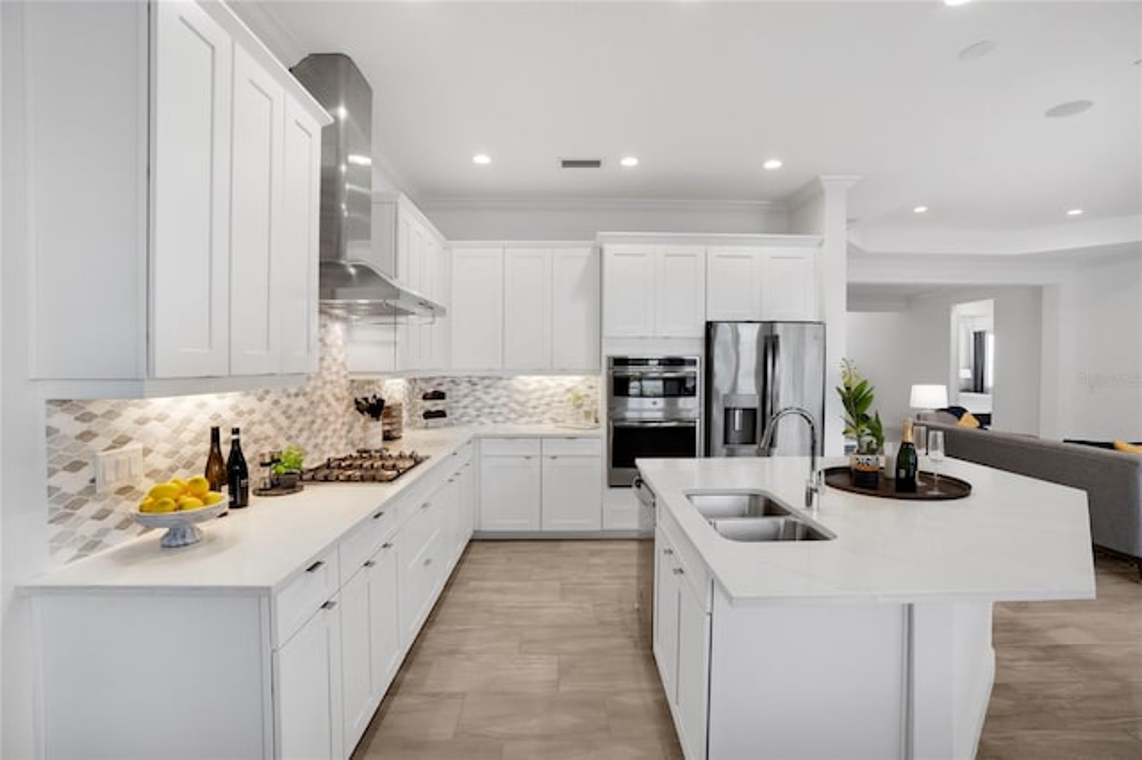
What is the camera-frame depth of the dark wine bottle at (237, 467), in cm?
210.9
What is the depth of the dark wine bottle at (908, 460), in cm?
232.8
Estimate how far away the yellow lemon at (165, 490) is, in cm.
167.7
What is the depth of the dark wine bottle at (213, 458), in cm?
207.4
